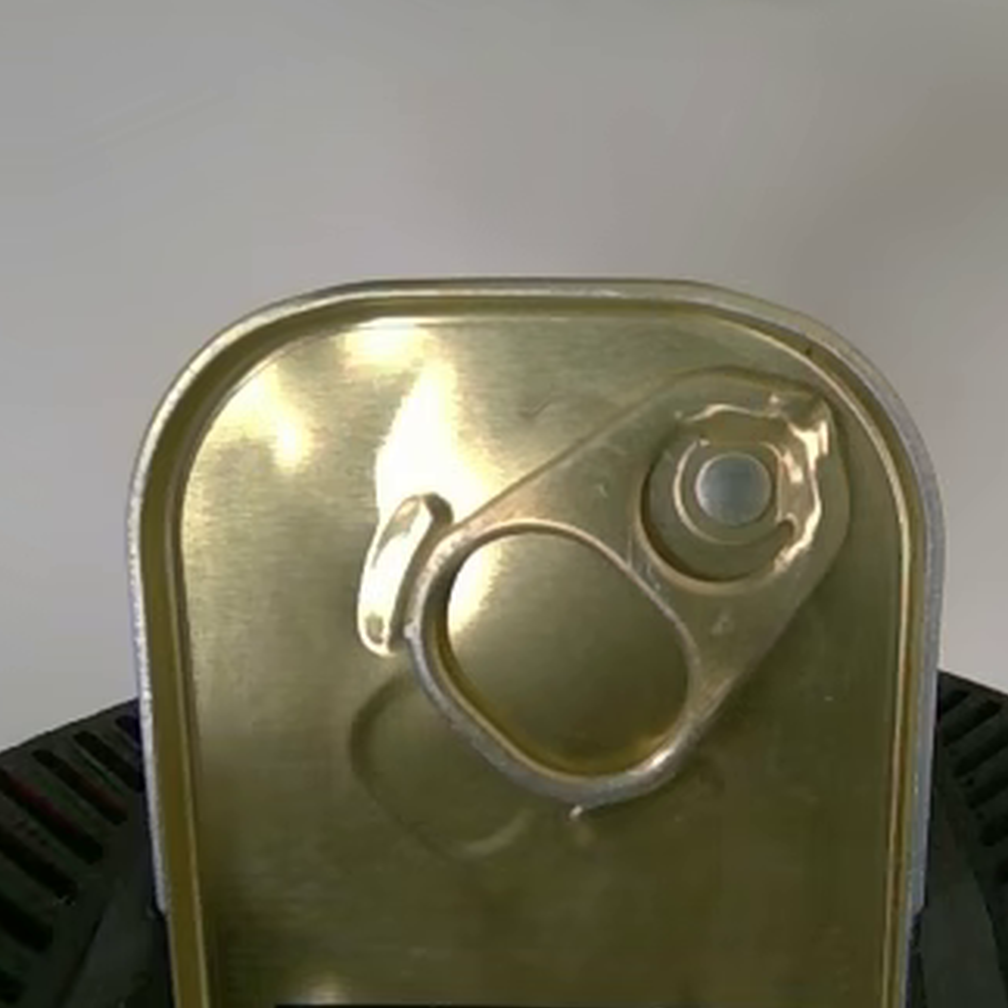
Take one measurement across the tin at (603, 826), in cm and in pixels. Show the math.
Real span ≈ 5.3 cm
Edges: (157, 826), (925, 826)
Apparent span = 925 − 157 = 768 px
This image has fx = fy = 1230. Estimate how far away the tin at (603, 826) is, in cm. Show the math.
Depth = focal length × real span / apparent span = 1230 × 5.3 / 768 = 8.5 cm
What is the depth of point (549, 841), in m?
0.09
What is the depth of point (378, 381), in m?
0.08
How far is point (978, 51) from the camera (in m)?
0.22
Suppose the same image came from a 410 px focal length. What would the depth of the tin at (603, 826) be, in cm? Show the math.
Depth = focal length × real span / apparent span = 410 × 5.3 / 768 = 2.8 cm
